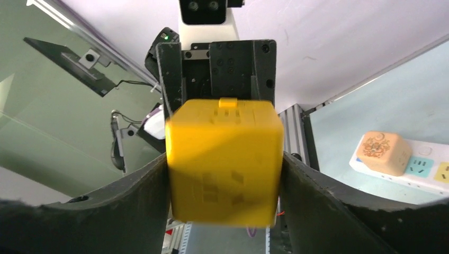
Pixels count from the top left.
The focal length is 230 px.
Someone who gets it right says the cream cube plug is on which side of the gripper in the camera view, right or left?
right

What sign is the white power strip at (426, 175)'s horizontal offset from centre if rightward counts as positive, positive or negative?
positive

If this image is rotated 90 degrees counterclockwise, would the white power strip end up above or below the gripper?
above

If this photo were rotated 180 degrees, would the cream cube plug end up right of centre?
no

